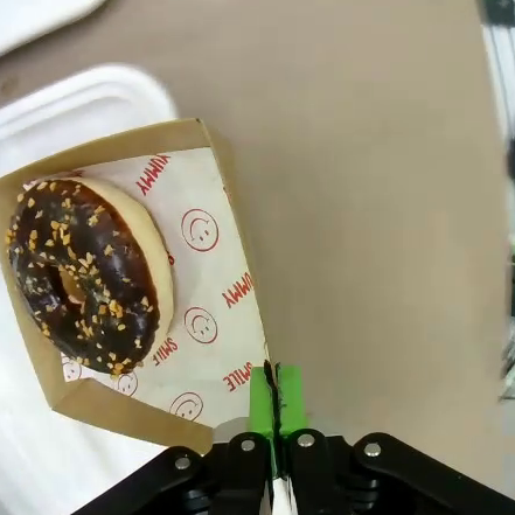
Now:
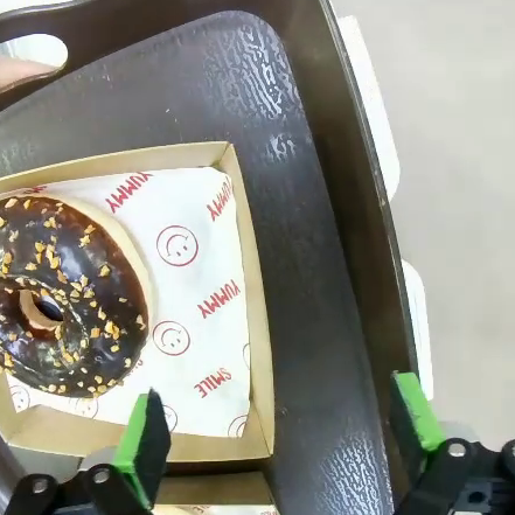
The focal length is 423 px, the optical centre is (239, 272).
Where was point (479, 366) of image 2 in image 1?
[319, 266]
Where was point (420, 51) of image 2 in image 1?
out of view
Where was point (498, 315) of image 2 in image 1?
[338, 179]
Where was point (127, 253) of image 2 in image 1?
moved
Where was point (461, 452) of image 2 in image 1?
on the gripper
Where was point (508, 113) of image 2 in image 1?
out of view
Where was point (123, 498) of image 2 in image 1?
on the gripper
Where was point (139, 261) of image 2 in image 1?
moved
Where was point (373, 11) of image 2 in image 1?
out of view
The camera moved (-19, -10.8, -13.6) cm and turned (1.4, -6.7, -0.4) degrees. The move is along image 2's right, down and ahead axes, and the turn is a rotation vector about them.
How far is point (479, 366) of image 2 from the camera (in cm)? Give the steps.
In image 1: (319, 266)
Lens distortion: too large to triangulate
Depth by eye ≈ 44.1 cm
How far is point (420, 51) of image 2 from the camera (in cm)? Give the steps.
In image 1: out of view, so can't triangulate
Depth by eye ≈ 33.8 cm
